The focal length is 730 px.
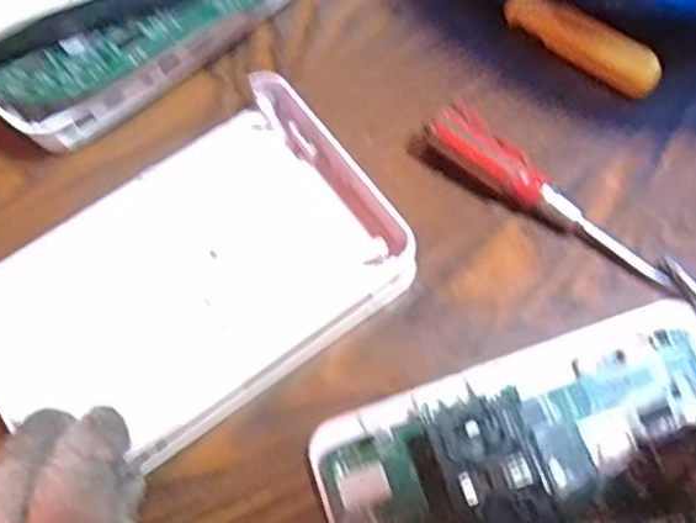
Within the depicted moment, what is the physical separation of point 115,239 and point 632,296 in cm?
24.0

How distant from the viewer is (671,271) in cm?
31.9

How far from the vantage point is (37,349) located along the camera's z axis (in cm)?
31.3

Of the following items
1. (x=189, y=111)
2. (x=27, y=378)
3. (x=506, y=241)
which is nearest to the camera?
(x=27, y=378)

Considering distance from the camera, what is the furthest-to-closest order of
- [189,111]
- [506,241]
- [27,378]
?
1. [189,111]
2. [506,241]
3. [27,378]

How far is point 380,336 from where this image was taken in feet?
1.061

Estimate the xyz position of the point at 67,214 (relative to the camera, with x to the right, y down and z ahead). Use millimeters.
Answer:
(-134, -23, 353)

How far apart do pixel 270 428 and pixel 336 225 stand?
0.324 feet

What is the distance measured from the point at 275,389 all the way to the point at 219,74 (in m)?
0.169

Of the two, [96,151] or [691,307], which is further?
[96,151]

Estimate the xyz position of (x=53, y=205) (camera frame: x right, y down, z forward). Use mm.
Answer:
(-141, -27, 354)

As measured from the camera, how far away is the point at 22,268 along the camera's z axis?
33.6 centimetres

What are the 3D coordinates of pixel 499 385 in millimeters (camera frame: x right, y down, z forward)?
(64, 52, 305)

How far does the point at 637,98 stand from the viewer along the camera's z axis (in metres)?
0.357

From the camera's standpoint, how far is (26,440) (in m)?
0.271

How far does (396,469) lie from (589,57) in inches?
8.69

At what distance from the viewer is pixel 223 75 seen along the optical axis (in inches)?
14.94

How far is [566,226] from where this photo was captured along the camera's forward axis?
1.090 ft

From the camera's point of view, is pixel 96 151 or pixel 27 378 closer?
pixel 27 378

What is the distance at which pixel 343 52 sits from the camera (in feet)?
1.259

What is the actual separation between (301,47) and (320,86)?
27 mm

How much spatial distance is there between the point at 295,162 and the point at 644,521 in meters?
0.219

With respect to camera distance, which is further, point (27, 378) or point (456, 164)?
point (456, 164)
